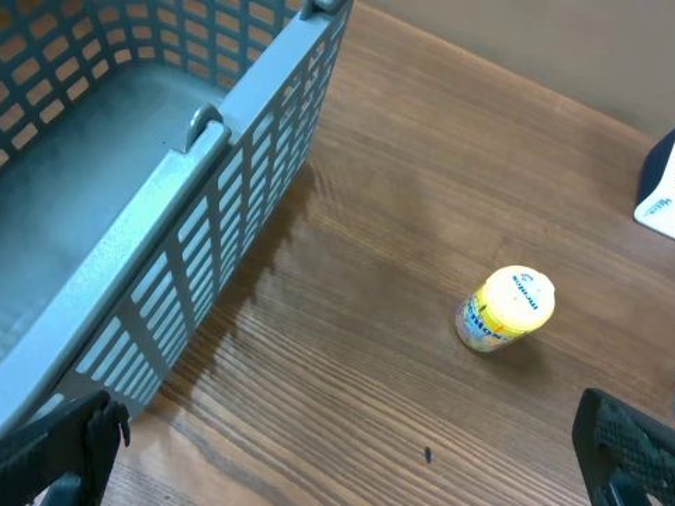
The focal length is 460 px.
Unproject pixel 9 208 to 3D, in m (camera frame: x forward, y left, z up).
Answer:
(0.413, 0.295, 0.040)

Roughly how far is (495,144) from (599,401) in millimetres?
548

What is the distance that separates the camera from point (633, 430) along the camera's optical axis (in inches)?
2.92

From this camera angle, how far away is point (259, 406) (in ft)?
1.30

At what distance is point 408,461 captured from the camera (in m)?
0.39

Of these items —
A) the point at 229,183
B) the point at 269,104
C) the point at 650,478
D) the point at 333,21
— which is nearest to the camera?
the point at 650,478

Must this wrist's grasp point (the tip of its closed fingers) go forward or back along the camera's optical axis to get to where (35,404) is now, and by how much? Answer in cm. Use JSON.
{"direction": "forward", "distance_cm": 2.9}

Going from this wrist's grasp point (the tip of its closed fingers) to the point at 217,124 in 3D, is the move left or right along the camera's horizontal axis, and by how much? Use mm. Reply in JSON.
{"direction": "left", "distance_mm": 46}

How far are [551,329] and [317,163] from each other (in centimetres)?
31.3

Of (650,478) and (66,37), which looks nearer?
(650,478)

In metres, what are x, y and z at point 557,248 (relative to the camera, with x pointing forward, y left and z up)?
(0.520, -0.255, 0.006)

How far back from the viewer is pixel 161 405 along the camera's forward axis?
38.4 centimetres

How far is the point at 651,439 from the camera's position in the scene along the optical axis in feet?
0.23

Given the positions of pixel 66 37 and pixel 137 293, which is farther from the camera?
pixel 66 37

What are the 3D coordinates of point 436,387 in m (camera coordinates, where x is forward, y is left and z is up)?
(0.426, -0.094, -0.127)

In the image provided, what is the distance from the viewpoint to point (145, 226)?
5.85 inches

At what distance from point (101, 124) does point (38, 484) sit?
472 mm

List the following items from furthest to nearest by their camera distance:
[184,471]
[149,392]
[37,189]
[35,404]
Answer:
1. [37,189]
2. [184,471]
3. [149,392]
4. [35,404]

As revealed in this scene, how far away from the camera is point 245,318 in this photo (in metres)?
0.43

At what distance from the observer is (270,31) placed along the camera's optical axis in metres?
0.43

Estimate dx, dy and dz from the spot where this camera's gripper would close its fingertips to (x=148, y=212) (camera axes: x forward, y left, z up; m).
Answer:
(0.056, 0.064, 0.047)

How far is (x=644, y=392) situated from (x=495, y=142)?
333 millimetres

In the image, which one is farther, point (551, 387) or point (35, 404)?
point (551, 387)

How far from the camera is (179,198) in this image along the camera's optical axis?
15.6cm

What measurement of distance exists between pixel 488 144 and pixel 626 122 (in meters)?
0.24

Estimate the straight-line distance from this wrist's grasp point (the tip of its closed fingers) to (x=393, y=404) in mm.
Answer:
338

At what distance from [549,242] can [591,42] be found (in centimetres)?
29.1
